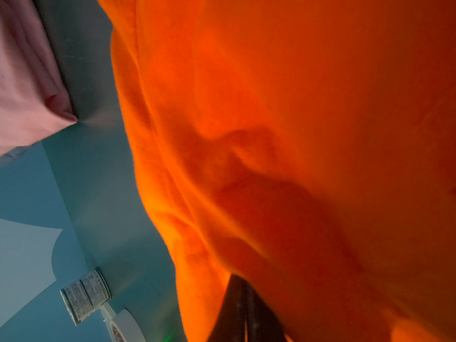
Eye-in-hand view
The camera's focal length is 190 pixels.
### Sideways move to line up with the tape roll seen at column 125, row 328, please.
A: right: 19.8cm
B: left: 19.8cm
B

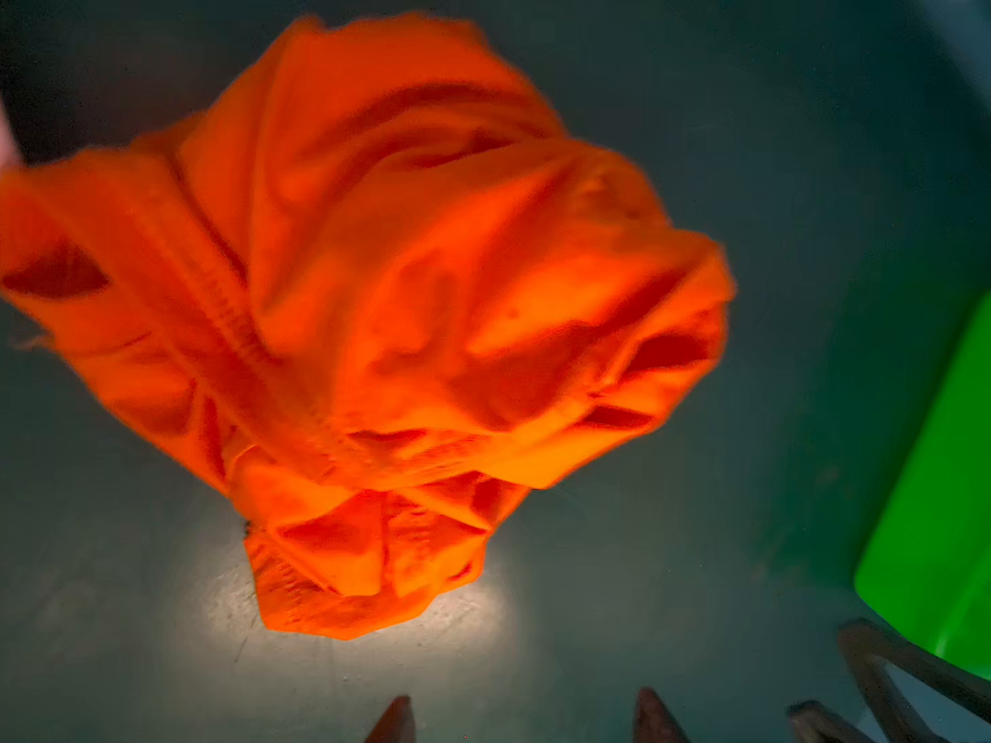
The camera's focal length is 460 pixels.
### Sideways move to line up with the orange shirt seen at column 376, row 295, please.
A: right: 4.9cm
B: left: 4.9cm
B

